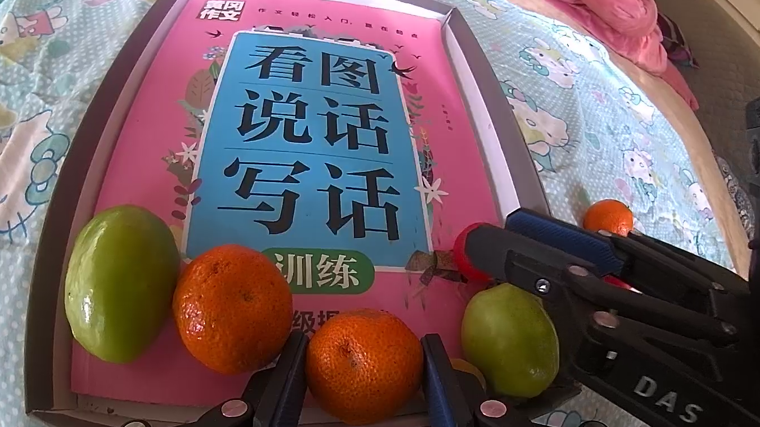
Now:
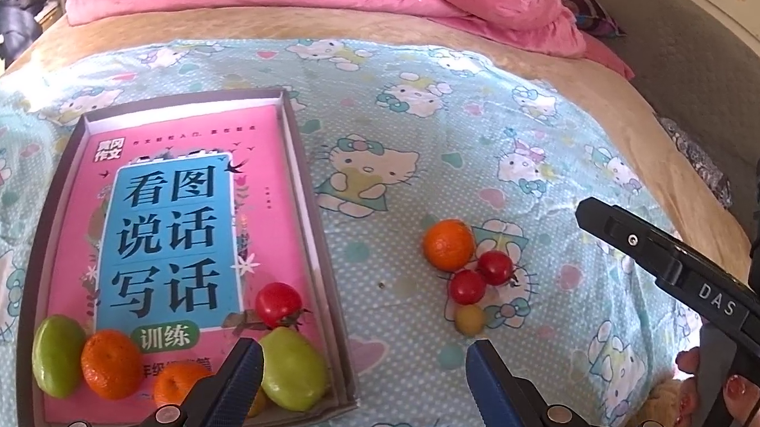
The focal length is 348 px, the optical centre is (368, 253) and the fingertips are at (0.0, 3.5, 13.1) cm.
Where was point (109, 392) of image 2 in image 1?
[238, 359]
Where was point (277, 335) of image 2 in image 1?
[510, 291]
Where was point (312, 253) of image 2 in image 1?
[508, 196]
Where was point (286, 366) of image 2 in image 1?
[537, 339]
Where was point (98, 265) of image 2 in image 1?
[200, 144]
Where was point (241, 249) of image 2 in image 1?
[426, 169]
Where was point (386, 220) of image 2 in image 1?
[556, 182]
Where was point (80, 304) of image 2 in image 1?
[162, 198]
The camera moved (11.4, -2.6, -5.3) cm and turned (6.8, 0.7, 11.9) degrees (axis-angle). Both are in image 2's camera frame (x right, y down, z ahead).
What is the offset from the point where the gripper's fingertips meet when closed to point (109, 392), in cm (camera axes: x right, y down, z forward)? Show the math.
Match in image 1: (238, 359)
Lens distortion: too large to triangulate
Estimated depth ≈ 14.5 cm
Right of the camera ≈ -14.7 cm
Down from the camera ≈ 7.9 cm
From the fingertips = (right, down, depth) - fingertips = (-14.7, 7.9, 14.5) - (0.0, 3.5, 13.1) = (-14.7, 4.4, 1.4) cm
Is that point where the fingertips would close? no
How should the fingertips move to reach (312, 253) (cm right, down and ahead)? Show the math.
Match in image 1: (508, 196)
Lens distortion: small
Without the rotation = (508, 196) rotated by (-6.8, -0.7, -11.9) degrees = (491, 211)
Shift in x = 491 - 312 = 179 px
Pixels from centre = 491 - 368 = 123 px
Depth = (focal length · move right - pixels from centre · move ahead) / shift = (348 · 11.4 - 123 · (-5.3)) / 179 = (3967.2 - (-651.9)) / 179 = 4619.1 / 179 = 25.8 cm
Right of the camera = (x - centre x) · depth / focal length = (312 - 368) · 25.8 / 348 = -4.2 cm
Down from the camera = (y - centre y) · depth / focal length = (253 - 253) · 25.8 / 348 = 0.0 cm
From the fingertips = (right, down, depth) - fingertips = (-4.2, 0.0, 25.8) - (0.0, 3.5, 13.1) = (-4.2, -3.5, 12.7) cm
Is that point where the fingertips would close? no
